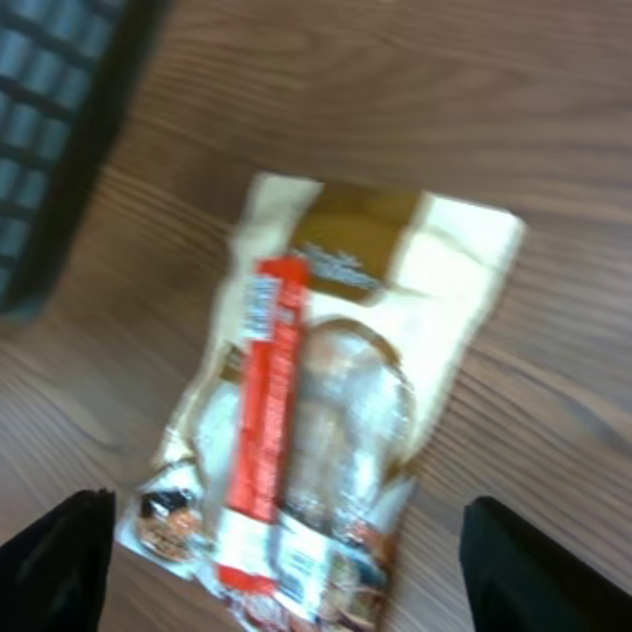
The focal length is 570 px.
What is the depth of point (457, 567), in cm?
24.6
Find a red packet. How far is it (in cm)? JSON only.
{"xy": [278, 292], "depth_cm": 28.0}
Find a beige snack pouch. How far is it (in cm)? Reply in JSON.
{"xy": [409, 251], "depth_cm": 26.2}
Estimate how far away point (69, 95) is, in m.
0.376
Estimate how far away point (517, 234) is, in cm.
25.2
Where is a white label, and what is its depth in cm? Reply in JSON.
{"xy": [304, 545], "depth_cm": 25.5}
